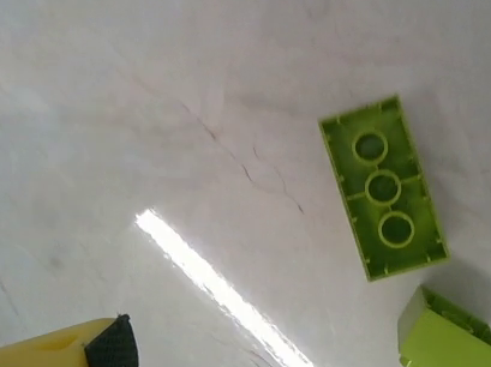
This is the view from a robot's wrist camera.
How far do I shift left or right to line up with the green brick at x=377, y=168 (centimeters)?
Right: 2.3 centimetres.
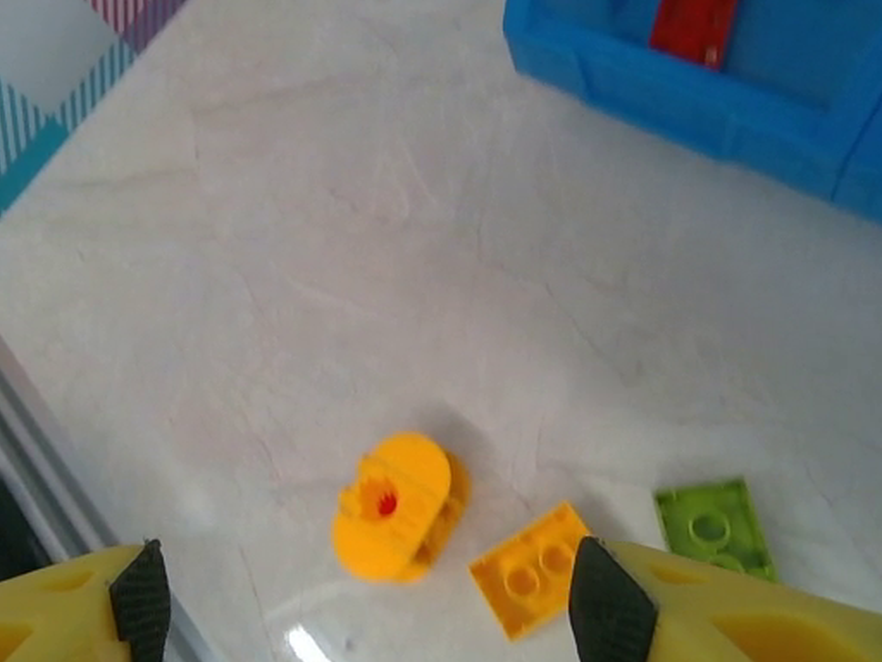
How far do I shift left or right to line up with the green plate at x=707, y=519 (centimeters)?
Right: 12.3 centimetres.
